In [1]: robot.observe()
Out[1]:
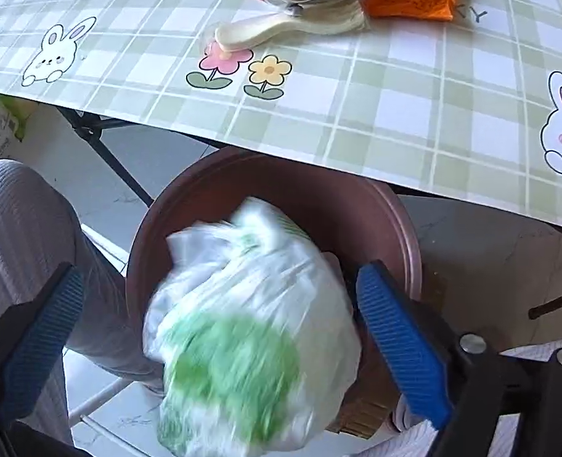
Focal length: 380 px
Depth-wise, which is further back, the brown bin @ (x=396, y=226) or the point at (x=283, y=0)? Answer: The brown bin @ (x=396, y=226), by depth.
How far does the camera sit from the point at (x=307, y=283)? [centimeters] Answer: 24.1 centimeters from the camera.
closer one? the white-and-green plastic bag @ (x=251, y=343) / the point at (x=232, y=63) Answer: The white-and-green plastic bag @ (x=251, y=343) is nearer.
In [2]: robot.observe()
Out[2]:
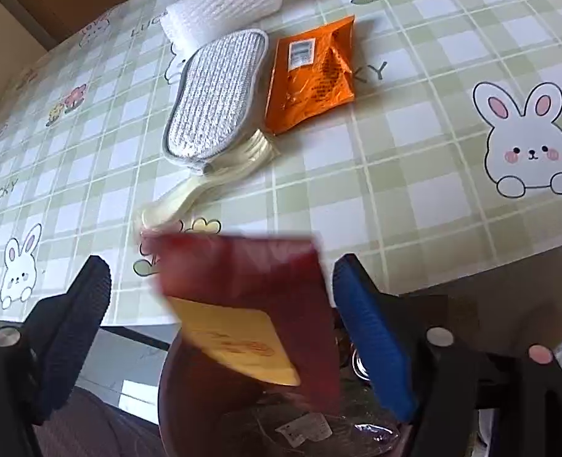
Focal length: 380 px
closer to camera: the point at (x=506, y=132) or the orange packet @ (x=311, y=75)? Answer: That's the point at (x=506, y=132).
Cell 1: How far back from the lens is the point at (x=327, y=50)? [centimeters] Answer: Its depth is about 25.3 centimeters.
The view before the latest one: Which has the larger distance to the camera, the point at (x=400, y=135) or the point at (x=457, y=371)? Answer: The point at (x=400, y=135) is the farther one.
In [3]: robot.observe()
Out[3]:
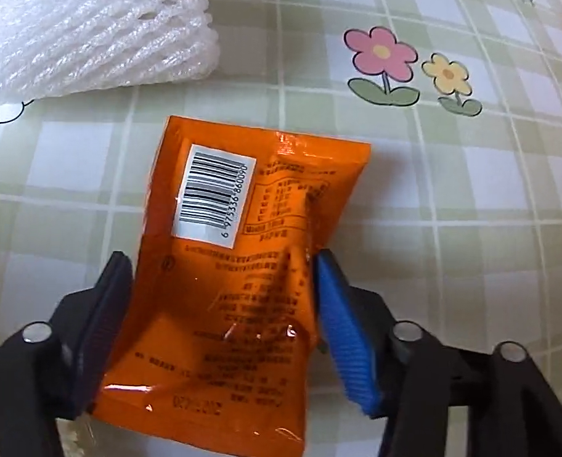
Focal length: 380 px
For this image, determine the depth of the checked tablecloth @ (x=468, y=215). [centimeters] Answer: It's roughly 15.6 centimeters from the lens.
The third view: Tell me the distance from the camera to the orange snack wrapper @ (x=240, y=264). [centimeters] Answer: It's 12.5 centimeters away.
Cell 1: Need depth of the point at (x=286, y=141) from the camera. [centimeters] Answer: Maybe 23.2 centimeters.
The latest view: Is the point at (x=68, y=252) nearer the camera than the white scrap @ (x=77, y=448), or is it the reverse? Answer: Looks like the white scrap @ (x=77, y=448).
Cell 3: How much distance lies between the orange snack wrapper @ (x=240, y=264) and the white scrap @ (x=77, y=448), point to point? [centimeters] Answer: Roughly 8.7 centimeters.
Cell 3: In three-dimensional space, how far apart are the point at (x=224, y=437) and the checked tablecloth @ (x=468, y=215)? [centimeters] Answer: 13.1 centimeters or so.
